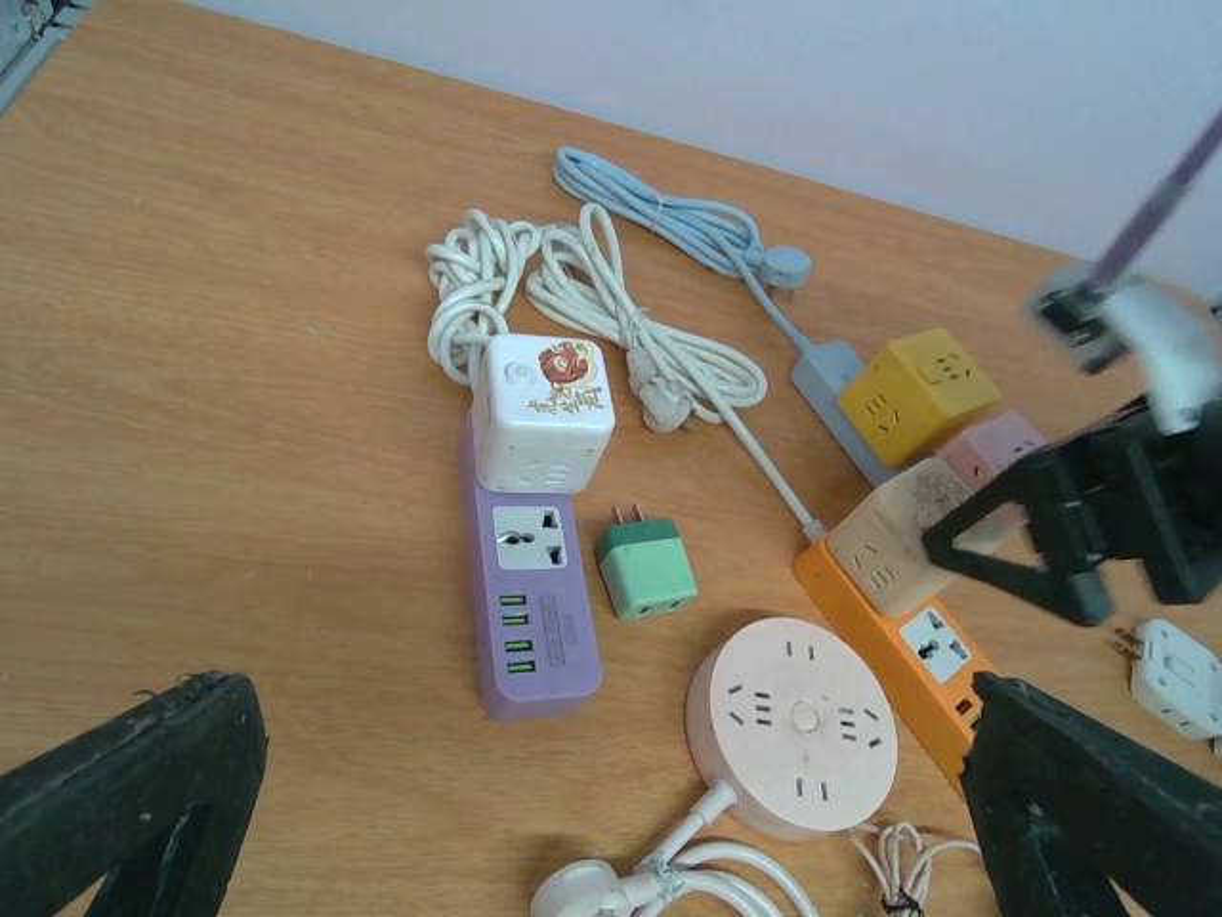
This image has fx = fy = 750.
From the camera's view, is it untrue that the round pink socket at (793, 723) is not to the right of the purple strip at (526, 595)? yes
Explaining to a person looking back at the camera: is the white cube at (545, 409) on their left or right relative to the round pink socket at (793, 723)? right
